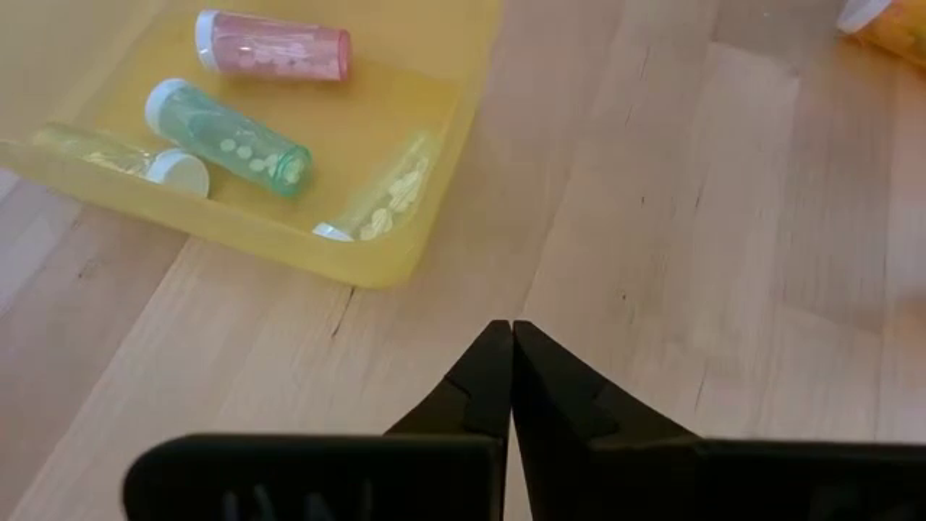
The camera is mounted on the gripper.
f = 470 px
Query: Before I pick it up, is the slim teal vial at (226, 138) wider than 1 centimeter? Write 1 for yes and 0 for no.
Result: 1
Query: Please estimate the real-world length of the slim teal vial at (226, 138), taking its longest visible dimension. Give it in cm. Tell me briefly.
Result: Approximately 7.0 centimeters.
Query: Now find how far the slim teal vial at (226, 138) is from the pink vial at (252, 45). Give it in cm. Answer in a sentence.
Result: That's roughly 4.8 centimeters.
